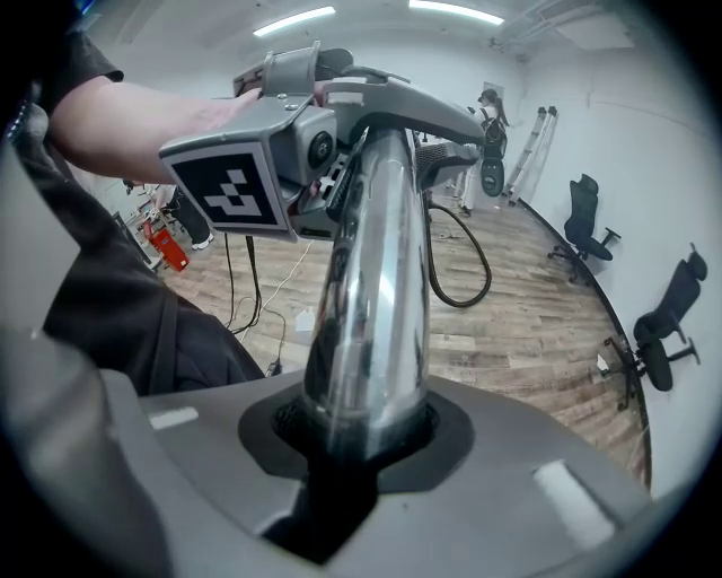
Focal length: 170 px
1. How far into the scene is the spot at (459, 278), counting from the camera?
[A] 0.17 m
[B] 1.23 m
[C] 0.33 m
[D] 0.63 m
[B] 1.23 m
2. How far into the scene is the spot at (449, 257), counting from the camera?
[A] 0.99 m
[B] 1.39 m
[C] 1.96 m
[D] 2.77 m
[B] 1.39 m
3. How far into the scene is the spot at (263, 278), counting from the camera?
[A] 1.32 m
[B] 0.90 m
[A] 1.32 m
